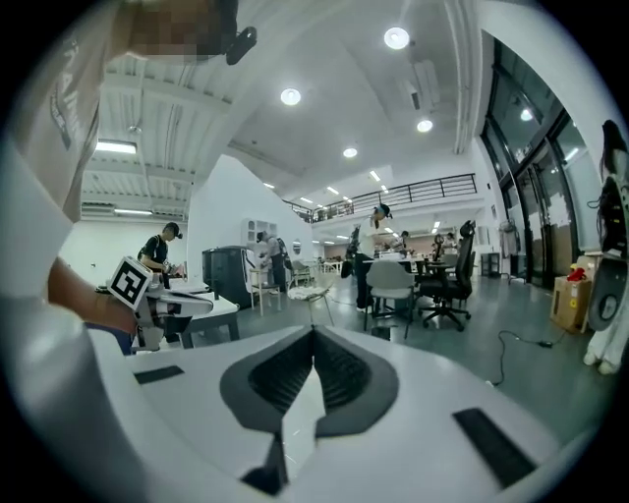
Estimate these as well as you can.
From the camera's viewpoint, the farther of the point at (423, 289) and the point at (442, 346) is the point at (423, 289).
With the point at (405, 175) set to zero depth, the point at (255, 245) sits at -5.9 ft.
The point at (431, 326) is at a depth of 4.3 ft.
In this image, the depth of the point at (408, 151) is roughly 15.4 ft.
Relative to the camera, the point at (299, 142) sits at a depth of 16.4 ft.
